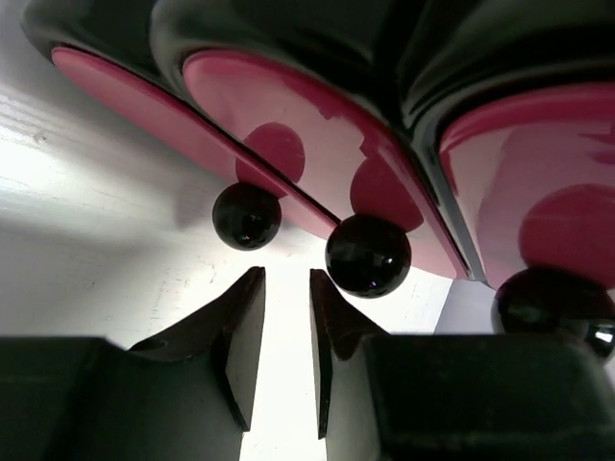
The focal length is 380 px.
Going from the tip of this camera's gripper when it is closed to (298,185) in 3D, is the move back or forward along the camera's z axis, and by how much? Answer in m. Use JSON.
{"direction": "back", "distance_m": 0.019}

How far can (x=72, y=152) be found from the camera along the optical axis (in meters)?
0.14

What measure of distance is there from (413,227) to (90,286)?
130 millimetres

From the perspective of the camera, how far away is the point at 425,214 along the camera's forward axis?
10.5 cm

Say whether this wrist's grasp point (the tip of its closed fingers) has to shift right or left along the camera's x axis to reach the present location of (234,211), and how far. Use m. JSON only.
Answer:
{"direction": "left", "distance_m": 0.022}

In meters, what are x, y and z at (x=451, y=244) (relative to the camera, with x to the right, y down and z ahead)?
(0.051, 0.003, 0.127)

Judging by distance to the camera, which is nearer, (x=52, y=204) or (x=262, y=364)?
(x=52, y=204)

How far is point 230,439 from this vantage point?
0.294 ft

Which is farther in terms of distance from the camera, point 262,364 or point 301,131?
point 262,364

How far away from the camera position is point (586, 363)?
3.2cm

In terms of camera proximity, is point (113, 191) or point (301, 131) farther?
point (113, 191)

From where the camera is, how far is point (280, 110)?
0.08 metres

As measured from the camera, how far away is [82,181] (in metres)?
0.14

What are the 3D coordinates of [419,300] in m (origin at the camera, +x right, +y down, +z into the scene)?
(0.195, 0.108, 0.617)

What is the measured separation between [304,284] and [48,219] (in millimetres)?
192

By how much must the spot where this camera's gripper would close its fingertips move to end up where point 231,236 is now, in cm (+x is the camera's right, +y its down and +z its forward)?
(-2.5, -1.6, 1.4)

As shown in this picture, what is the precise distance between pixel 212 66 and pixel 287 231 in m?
0.19

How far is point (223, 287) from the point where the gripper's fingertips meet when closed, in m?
0.08

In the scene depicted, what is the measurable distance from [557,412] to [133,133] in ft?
0.52

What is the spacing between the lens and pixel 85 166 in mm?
140

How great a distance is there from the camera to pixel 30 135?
12.3 cm

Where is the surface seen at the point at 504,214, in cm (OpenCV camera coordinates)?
(4.3, -0.4, 8.0)

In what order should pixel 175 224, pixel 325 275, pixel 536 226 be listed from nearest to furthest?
pixel 536 226 < pixel 325 275 < pixel 175 224

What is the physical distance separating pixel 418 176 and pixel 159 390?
6.4 centimetres

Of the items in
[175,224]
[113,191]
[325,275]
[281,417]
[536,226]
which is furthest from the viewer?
[281,417]

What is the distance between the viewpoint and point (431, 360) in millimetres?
32

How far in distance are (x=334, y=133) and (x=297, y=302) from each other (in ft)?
0.76
